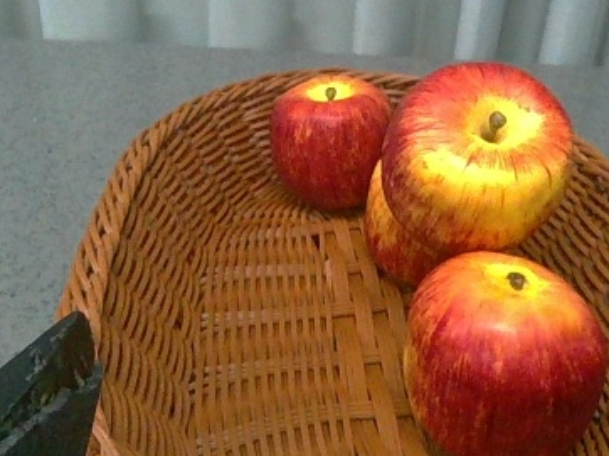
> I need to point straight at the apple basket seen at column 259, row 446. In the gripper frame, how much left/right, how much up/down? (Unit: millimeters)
Move 24 mm to the left and 138 mm down.
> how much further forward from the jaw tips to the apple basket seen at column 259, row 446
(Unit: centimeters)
8.6 cm ahead.
